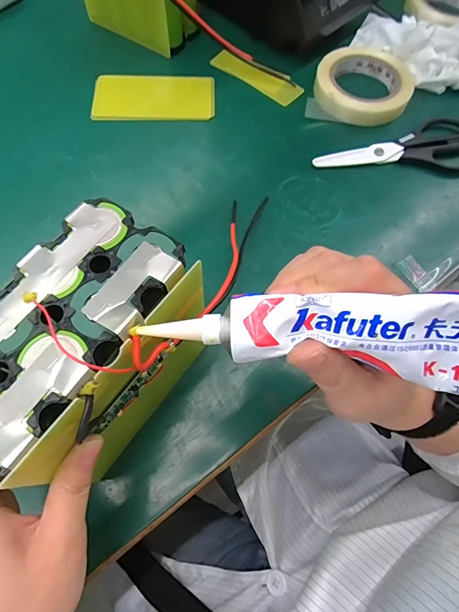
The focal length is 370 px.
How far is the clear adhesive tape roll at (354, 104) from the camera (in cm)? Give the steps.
Edge pixels: (313, 86), (415, 86)
True span ≈ 12.3 cm
Apparent span = 415 − 313 = 102 px
Depth = focal length × true span / apparent span = 370 × 12.3 / 102 = 44.6 cm
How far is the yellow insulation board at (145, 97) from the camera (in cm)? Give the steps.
Edge pixels: (93, 98), (215, 98)
True span ≈ 14.6 cm
Apparent span = 215 − 93 = 122 px
Depth = focal length × true span / apparent span = 370 × 14.6 / 122 = 44.3 cm
